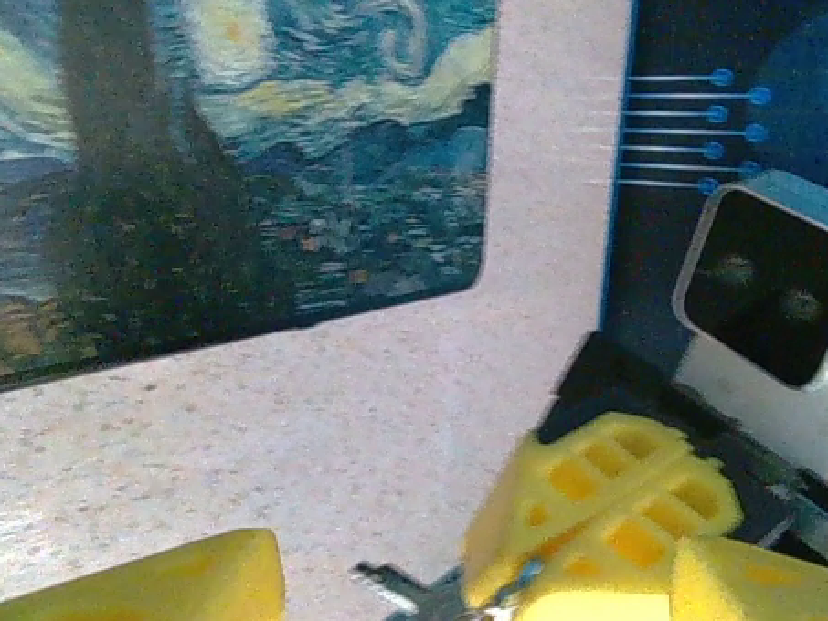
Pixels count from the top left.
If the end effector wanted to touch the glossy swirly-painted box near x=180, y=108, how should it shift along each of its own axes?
left: 7.9 cm, up: 3.5 cm and forward: 12.2 cm

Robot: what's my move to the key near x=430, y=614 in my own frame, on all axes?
left: 0.9 cm, down: 4.7 cm and forward: 3.2 cm

